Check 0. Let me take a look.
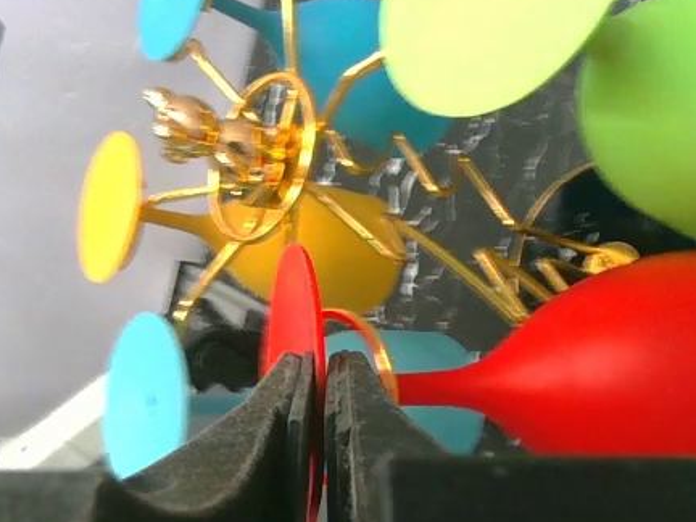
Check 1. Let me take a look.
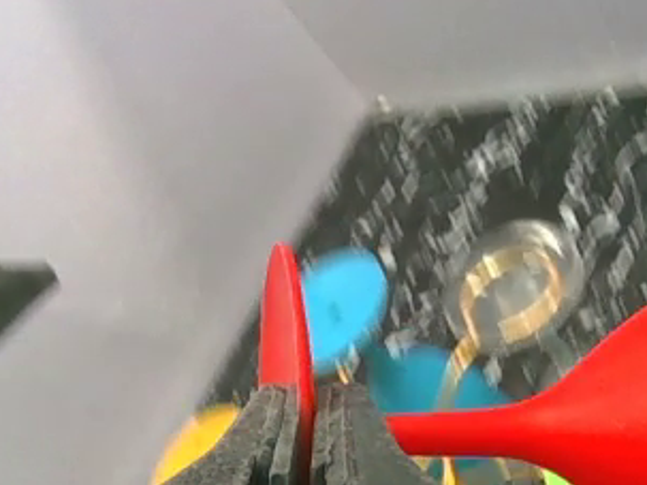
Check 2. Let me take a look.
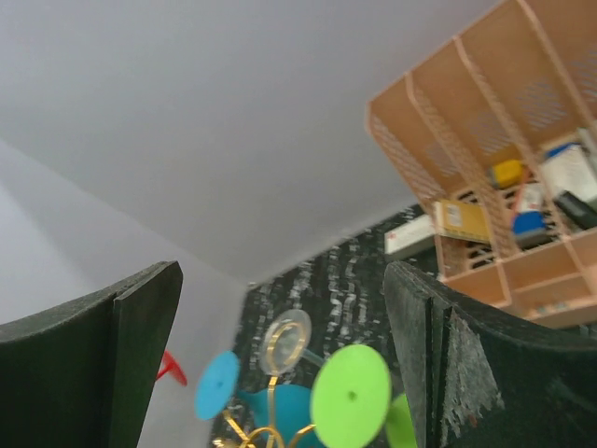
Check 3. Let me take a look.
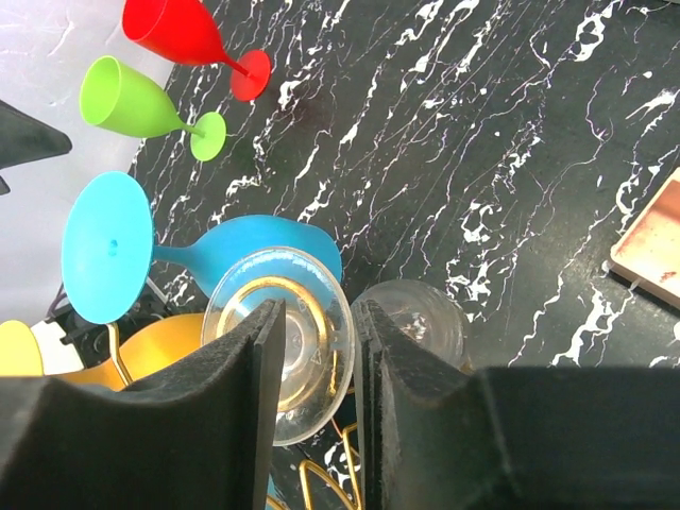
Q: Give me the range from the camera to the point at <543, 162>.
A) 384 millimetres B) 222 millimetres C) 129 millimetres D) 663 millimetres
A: A
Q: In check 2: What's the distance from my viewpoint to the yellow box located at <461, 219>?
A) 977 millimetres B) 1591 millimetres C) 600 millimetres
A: C
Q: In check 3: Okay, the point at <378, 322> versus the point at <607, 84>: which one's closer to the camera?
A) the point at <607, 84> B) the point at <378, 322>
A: B
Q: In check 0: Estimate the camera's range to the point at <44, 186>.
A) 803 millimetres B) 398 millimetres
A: A
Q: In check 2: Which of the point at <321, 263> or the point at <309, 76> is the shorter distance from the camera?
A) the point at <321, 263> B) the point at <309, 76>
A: B
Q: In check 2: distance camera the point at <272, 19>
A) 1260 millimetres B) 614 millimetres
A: B
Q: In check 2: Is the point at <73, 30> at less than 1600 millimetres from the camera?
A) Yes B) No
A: A
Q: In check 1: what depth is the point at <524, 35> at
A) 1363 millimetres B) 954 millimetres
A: B
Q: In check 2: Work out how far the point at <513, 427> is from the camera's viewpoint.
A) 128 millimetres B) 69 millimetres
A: B
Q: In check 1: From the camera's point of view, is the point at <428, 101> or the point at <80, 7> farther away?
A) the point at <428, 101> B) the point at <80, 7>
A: A
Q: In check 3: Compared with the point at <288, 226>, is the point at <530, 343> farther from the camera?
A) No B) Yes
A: B
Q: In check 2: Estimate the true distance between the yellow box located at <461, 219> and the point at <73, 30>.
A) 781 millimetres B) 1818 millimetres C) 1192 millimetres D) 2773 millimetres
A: A
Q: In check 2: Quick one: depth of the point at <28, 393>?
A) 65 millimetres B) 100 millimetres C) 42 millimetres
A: A
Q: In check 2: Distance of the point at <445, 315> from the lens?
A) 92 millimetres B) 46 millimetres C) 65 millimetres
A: A
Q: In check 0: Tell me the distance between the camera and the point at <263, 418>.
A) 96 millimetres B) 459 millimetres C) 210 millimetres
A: A
